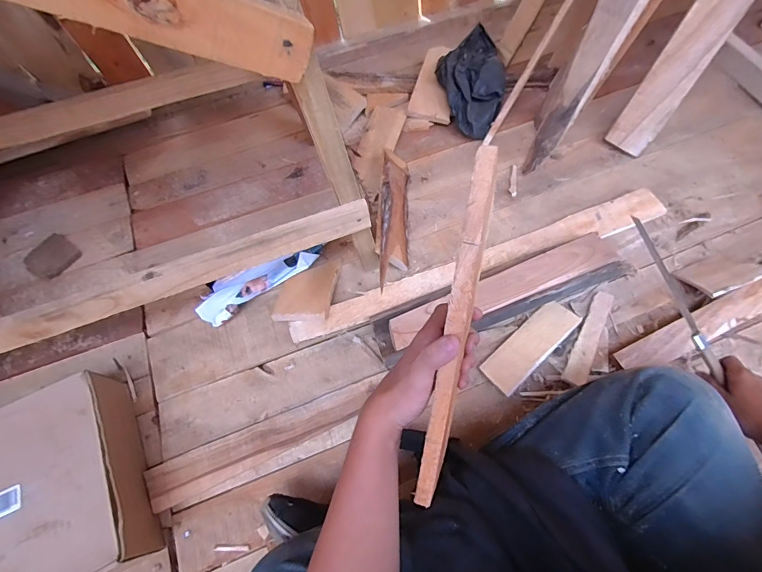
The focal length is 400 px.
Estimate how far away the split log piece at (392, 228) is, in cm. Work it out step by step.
Edges: (385, 148), (383, 289)
Real span ≈ 25.6 cm
Span in pixels = √((385 − 383)² + (289 − 148)²) = 141 px
Distance from the camera = focal length × real span ÷ span in pixels = 400 × 25.6 ÷ 141 = 72.6 cm
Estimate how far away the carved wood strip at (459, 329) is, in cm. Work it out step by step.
Edges: (489, 145), (425, 507)
Real span ≈ 28.9 cm
Span in pixels = √((489 − 425)² + (507 − 145)²) = 368 px
Distance from the camera = focal length × real span ÷ span in pixels = 400 × 28.9 ÷ 368 = 31.4 cm
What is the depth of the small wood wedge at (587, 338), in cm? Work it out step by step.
Edges: (607, 292), (572, 384)
Real span ≈ 16.0 cm
Span in pixels = √((607 − 572)² + (384 − 292)²) = 98 px
Distance from the camera = focal length × real span ÷ span in pixels = 400 × 16.0 ÷ 98 = 65.3 cm
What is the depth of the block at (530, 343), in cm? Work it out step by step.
Edges: (565, 307), (492, 384)
Real span ≈ 17.2 cm
Span in pixels = √((565 − 492)² + (384 − 307)²) = 106 px
Distance from the camera = focal length × real span ÷ span in pixels = 400 × 17.2 ÷ 106 = 64.9 cm
